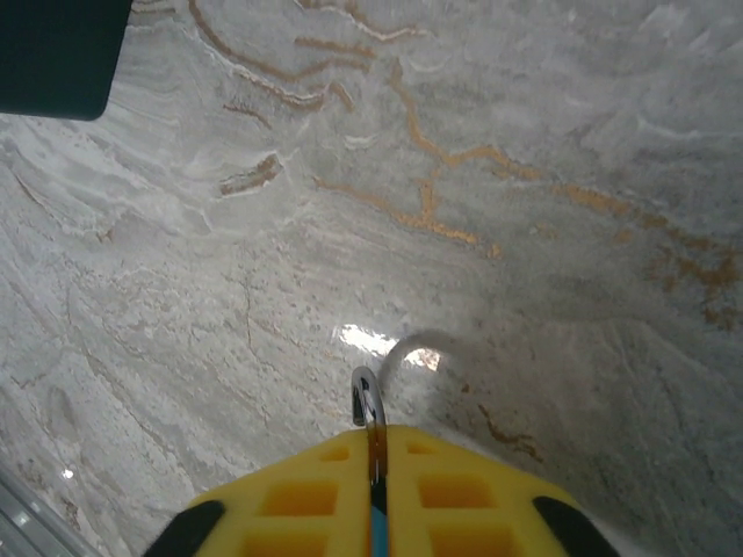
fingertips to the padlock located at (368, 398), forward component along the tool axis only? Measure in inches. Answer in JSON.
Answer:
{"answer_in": 0.4}
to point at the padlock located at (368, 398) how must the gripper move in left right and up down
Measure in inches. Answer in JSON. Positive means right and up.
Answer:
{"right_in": -0.1, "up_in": 0.2}
